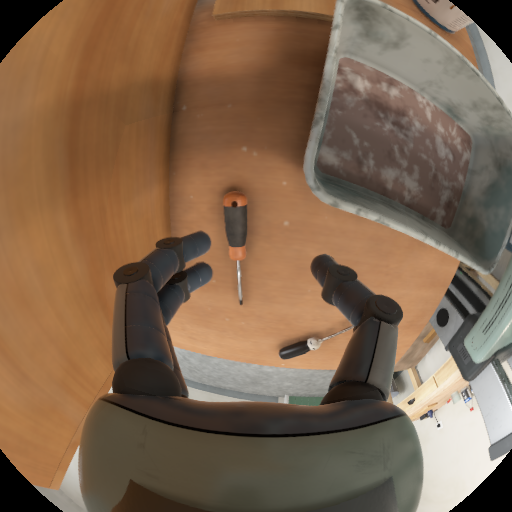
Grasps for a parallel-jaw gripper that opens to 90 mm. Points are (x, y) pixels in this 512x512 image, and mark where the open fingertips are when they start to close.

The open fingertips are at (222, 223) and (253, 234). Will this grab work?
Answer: Yes

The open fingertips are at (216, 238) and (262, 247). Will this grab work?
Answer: Yes

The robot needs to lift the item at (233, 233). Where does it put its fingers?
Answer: [[221, 224], [255, 226]]

